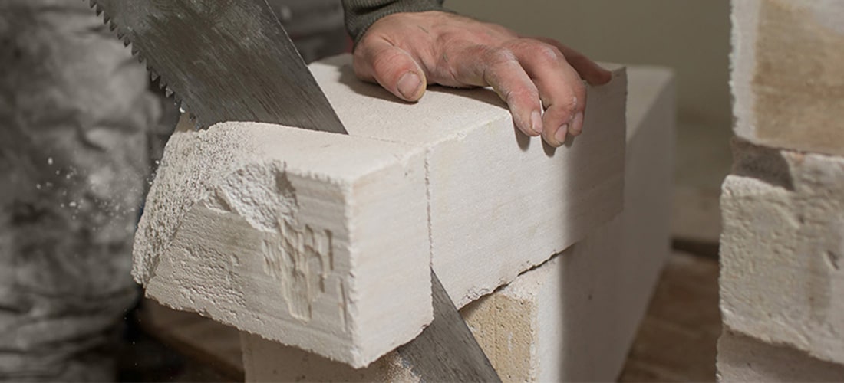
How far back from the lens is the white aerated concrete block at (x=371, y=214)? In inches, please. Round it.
29 inches from the camera.

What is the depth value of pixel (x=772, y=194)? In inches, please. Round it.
It's roughly 29 inches from the lens.

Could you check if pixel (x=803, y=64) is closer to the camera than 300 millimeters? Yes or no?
No

